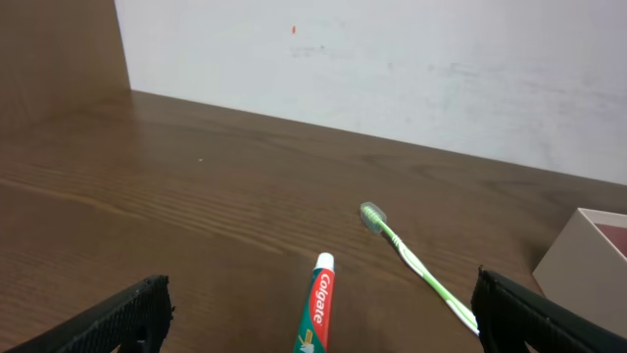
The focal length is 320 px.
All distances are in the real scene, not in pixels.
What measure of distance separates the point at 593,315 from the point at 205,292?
32.1 centimetres

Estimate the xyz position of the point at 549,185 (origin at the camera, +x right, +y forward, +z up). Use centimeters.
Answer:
(38.8, 52.4, -1.4)

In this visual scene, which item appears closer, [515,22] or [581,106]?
[515,22]

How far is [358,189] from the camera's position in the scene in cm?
45.2

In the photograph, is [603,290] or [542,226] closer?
[603,290]

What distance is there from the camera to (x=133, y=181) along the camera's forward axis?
1.347 feet

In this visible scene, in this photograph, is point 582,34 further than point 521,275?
Yes

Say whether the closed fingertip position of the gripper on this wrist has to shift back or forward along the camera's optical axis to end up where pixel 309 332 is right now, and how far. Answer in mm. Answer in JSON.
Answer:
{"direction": "forward", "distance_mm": 144}

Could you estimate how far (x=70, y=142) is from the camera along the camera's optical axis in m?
0.48

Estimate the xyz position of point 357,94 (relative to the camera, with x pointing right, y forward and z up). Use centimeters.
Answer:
(7.5, 58.4, 15.2)

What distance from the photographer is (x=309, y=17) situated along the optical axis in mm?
536

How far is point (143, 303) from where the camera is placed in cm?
8.5

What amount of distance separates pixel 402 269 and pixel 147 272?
0.25 m

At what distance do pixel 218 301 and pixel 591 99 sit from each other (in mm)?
617

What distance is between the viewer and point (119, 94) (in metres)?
0.66

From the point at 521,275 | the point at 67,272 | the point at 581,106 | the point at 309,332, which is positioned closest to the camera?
the point at 309,332

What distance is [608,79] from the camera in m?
0.49

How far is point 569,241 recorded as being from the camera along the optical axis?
303mm

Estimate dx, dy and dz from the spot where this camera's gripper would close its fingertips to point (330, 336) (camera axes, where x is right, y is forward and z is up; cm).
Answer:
(1.3, 16.3, -9.6)

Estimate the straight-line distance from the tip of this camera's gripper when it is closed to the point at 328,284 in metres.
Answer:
0.19

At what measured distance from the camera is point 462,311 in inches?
11.23

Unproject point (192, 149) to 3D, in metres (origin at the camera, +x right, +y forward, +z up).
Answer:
(-0.194, 0.498, 0.044)

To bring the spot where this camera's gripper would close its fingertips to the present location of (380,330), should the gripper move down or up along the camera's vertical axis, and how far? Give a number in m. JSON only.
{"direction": "down", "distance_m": 0.096}

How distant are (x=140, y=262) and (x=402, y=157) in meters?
0.42

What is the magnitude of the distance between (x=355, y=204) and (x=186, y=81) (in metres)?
0.46

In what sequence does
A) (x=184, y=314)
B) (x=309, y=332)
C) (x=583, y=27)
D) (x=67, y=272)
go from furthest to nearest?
(x=583, y=27) → (x=67, y=272) → (x=184, y=314) → (x=309, y=332)

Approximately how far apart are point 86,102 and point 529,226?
0.77 meters
